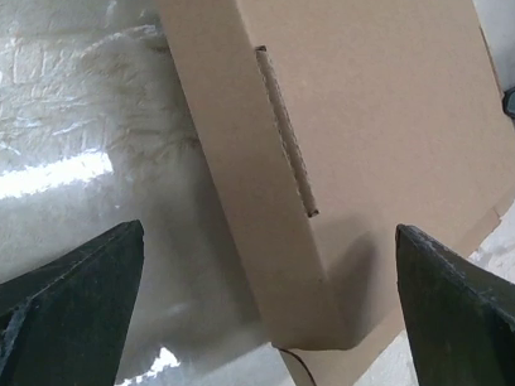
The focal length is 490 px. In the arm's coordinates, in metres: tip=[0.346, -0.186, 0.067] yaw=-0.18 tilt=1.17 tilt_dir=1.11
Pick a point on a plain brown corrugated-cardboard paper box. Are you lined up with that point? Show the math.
Plain brown corrugated-cardboard paper box: at (332, 61)
Going straight down, the gripper lands at: (267, 235)
Error right in the picture ~ 0.017 m
Error up in the picture ~ 0.056 m
Picture right, in the arm's axes = (cos(yaw), sin(yaw)) = (cos(-0.18), sin(-0.18)) = (0.984, -0.179)
Picture up, in the arm's axes = (-sin(yaw), cos(yaw)) = (0.179, 0.984)
Move = error right * picture right + error up * picture up = 0.017 * (0.984, -0.179) + 0.056 * (0.179, 0.984) = (0.027, 0.052) m
Goal = tip + move = (0.346, -0.186) + (0.027, 0.052) = (0.373, -0.134) m
Distance to move = sqrt(0.027**2 + 0.052**2) = 0.059 m
Lined up (within 0.02 m)? 0.059 >= 0.02, so no
